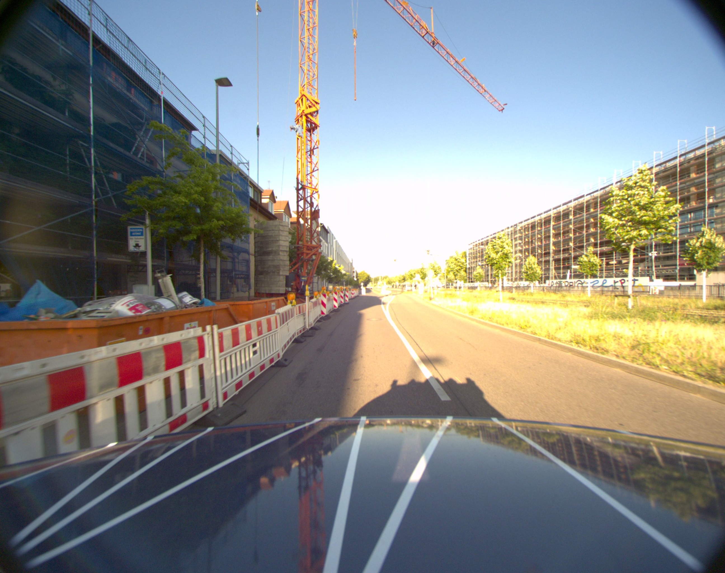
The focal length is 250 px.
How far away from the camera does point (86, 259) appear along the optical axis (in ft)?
23.7

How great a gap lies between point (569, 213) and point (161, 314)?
7977 cm

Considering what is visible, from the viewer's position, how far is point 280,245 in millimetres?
13714

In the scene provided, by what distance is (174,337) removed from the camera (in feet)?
12.6

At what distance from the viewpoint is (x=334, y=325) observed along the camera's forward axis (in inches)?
444

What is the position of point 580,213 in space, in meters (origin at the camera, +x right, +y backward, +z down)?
(47.17, -55.50, -16.39)

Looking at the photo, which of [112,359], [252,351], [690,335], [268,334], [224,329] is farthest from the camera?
[690,335]

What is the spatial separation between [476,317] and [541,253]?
8585 cm

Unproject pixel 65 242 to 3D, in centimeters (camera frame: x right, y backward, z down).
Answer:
(-840, -716, -131)

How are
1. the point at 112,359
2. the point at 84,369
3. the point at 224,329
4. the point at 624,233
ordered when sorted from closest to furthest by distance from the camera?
the point at 84,369, the point at 112,359, the point at 224,329, the point at 624,233

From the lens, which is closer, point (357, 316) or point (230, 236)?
point (230, 236)

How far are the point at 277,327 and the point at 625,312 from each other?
1248 cm

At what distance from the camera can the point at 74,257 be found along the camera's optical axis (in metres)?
6.96

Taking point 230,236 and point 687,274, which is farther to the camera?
point 687,274

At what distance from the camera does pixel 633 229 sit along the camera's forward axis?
10142mm

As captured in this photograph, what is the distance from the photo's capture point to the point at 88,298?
23.9ft

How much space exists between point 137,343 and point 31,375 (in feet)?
2.79

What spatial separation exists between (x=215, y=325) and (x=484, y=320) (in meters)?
9.48

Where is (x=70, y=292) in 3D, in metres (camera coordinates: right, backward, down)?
(-8.91, -7.74, 0.10)

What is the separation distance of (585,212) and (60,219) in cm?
7087

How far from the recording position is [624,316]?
29.9 feet

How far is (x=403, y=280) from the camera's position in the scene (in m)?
79.4

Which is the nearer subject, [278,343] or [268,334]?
[268,334]
